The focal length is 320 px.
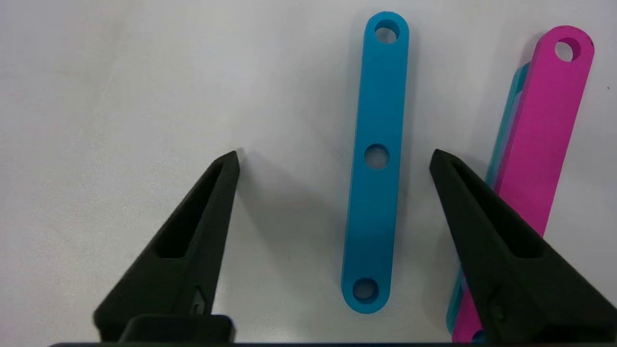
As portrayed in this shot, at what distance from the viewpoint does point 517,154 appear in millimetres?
114

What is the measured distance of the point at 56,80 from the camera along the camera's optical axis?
0.436 ft

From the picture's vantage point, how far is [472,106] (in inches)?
5.09

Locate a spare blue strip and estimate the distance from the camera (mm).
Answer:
[373, 164], 124 mm

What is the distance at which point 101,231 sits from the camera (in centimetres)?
12.7

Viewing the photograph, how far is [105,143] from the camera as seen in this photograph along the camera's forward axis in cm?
13.0

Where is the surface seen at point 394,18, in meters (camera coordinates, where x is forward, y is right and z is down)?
(0.124, 0.033, -0.064)

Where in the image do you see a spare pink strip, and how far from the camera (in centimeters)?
(540, 144), 11.5 centimeters

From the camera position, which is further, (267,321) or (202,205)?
(267,321)

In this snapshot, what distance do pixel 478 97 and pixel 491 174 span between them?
33mm

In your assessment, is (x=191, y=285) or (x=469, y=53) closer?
(x=191, y=285)

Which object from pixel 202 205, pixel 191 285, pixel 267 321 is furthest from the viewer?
pixel 267 321

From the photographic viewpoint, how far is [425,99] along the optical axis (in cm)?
13.0

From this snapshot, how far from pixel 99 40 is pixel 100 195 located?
67mm

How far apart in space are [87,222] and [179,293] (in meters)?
0.09

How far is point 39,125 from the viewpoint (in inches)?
5.16

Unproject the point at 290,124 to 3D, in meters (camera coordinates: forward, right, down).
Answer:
(0.130, -0.008, -0.022)

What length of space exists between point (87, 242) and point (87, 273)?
12mm

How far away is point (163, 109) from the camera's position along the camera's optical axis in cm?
13.1
